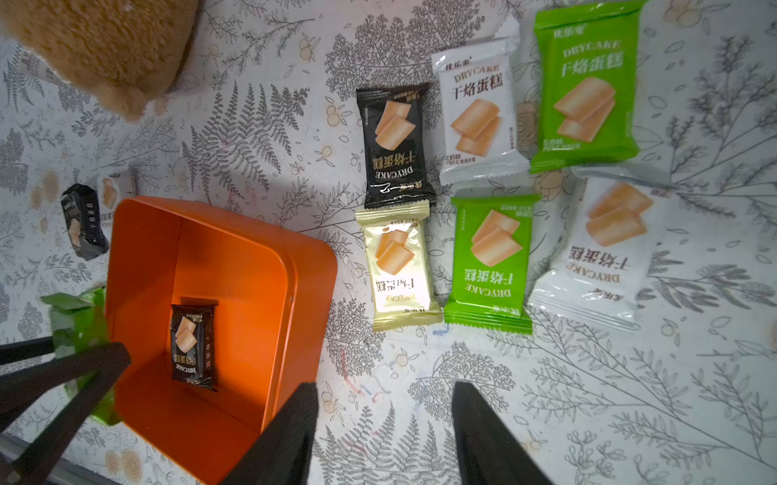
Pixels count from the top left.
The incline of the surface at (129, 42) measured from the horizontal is 82 degrees.
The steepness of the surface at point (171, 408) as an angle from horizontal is 86 degrees.
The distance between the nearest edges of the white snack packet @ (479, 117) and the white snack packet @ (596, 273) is 2.3 centimeters.
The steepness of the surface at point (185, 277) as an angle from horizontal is 1 degree.
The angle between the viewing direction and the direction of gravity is 19 degrees.
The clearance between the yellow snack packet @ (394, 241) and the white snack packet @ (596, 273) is 5.5 centimeters.
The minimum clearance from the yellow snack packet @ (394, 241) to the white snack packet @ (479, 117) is 1.5 centimeters.
